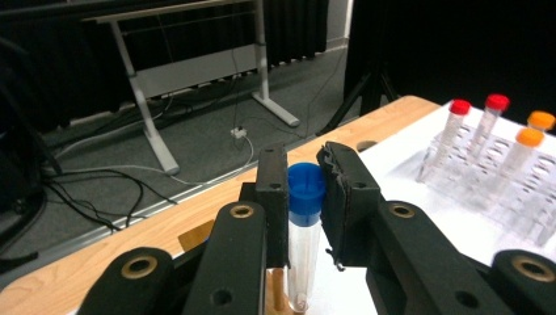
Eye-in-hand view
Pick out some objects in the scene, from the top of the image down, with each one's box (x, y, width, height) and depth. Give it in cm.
1. black curtain: [0, 0, 328, 131], 169.1 cm
2. black curtain: [345, 0, 211, 123], 119.2 cm
3. grey metal desk frame: [88, 0, 212, 175], 142.8 cm
4. test tube with red cap: [467, 93, 43, 68], 34.5 cm
5. test tube with red cap: [433, 98, 38, 67], 33.5 cm
6. white power socket: [231, 127, 16, 12], 163.0 cm
7. test tube with orange cap: [493, 127, 51, 73], 29.4 cm

